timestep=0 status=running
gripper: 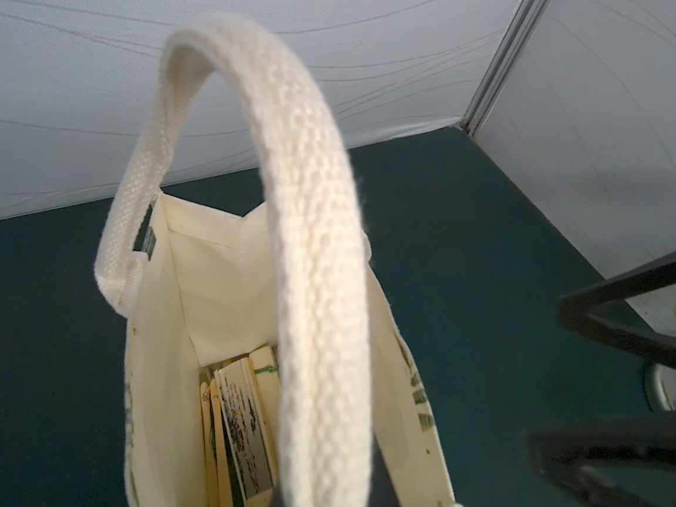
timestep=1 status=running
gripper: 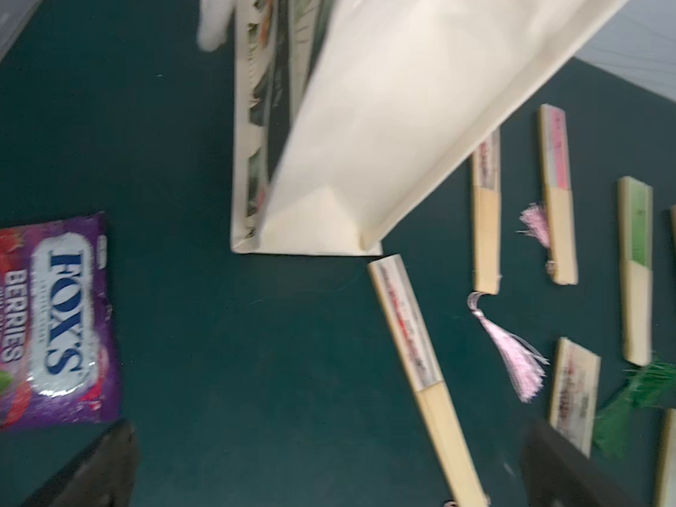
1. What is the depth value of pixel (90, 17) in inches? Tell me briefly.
About 13.9 inches from the camera.
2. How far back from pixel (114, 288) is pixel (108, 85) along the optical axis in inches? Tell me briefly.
My estimate is 1.8 inches.
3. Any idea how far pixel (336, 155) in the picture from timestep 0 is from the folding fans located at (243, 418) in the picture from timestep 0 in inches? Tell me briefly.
Just about 12.6 inches.
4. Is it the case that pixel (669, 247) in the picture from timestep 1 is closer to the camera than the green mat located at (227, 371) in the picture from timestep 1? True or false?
false
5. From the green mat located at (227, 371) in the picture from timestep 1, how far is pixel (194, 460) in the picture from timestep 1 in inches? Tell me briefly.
2.3 inches or so.
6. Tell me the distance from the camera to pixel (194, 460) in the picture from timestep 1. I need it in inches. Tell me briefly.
Somewhere near 11.0 inches.
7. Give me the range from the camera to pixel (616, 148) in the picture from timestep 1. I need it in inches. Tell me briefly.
It's roughly 19.7 inches from the lens.
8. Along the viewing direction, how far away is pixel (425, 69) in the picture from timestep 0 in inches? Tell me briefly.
25.4 inches from the camera.
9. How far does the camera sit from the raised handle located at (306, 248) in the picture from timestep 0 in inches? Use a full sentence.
The camera is 2.5 inches from the raised handle located at (306, 248) in the picture from timestep 0.
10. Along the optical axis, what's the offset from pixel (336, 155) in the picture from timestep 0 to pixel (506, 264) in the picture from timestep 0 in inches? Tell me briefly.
21.4 inches behind.
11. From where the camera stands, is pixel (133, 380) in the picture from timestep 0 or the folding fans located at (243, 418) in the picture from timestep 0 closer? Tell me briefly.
Looks like pixel (133, 380) in the picture from timestep 0.
